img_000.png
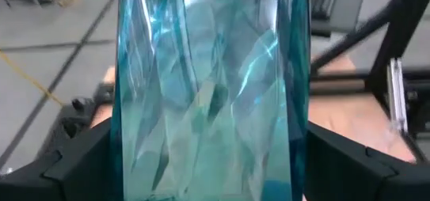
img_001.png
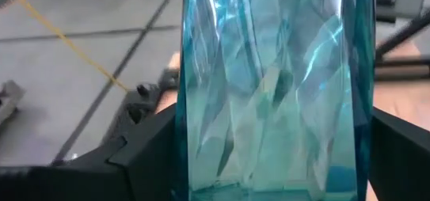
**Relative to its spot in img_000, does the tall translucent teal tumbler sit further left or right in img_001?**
right

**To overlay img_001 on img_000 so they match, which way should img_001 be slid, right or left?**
left

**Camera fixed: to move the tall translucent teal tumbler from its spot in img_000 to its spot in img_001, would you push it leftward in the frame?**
no

